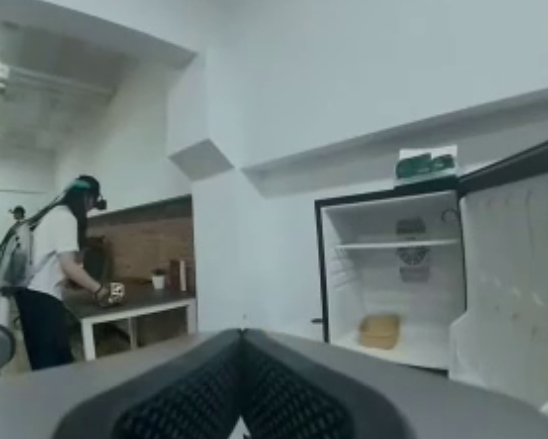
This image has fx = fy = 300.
[request] what is distance of the spot at pixel x=471, y=360 to the camera
(in centimetres) A rough figure will do. Don't use digits.
[reply] Fifty-two centimetres
[request] distance from camera to the spot at pixel x=82, y=145 in centimetres? A rough figure will do. Don't use digits.
[reply] Three hundred seventy-nine centimetres
[request] What's the distance from my viewpoint to the spot at pixel x=402, y=60 in centimetres? A rough figure will do. Don't use digits.
[reply] Ninety-four centimetres
[request] Quick one: depth of the spot at pixel x=386, y=171 in centimetres? A rough figure will do. Don't use digits.
[reply] One hundred seventeen centimetres
[request] Give an estimate of the distance between the spot at pixel x=177, y=38 and the spot at pixel x=471, y=360. (in centimetres) A rough figure will do. Don't use digits.
[reply] One hundred seventy-eight centimetres
[request] Quick one: depth of the spot at pixel x=196, y=169 in centimetres? A rough figure will do. Don't use digits.
[reply] One hundred sixty-five centimetres
